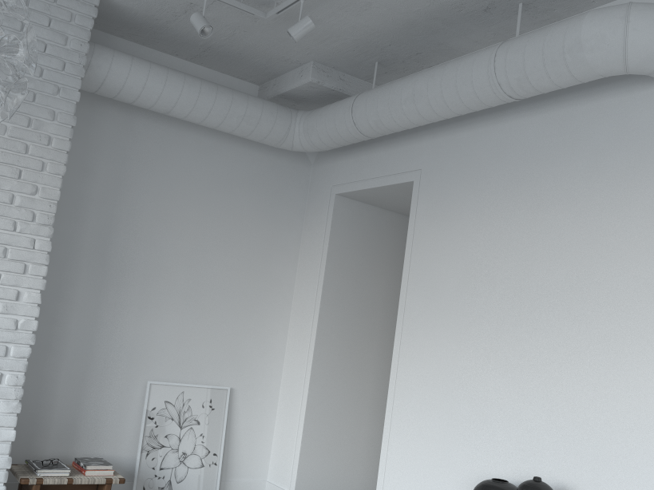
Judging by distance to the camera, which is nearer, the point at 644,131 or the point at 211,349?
the point at 644,131

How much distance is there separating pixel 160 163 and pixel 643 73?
10.8 ft

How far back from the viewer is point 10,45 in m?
1.75

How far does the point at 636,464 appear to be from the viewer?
3.01m

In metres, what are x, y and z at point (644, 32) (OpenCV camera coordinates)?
(1.36, -0.91, 2.98)

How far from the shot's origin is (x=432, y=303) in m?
4.29

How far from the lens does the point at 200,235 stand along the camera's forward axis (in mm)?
5285

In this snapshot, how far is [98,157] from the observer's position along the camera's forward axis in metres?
4.90

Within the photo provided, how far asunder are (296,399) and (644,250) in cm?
300

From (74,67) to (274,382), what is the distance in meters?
2.74

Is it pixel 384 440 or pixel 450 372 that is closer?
pixel 450 372

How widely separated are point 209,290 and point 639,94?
3257 millimetres

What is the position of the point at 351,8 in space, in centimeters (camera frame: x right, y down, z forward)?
(14, -136, 406)

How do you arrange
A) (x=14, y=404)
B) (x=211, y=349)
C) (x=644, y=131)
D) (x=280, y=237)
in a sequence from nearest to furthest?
1. (x=644, y=131)
2. (x=14, y=404)
3. (x=211, y=349)
4. (x=280, y=237)

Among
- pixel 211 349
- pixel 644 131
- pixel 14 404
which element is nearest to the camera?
pixel 644 131

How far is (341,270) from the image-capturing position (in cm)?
548

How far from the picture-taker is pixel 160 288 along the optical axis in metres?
5.10

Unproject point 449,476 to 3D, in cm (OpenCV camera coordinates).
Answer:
(68, 129, 391)

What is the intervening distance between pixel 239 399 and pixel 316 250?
128 centimetres

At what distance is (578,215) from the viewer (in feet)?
11.5

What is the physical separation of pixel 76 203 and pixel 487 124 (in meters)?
2.75

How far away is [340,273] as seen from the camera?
547 cm

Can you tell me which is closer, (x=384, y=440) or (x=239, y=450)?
(x=384, y=440)
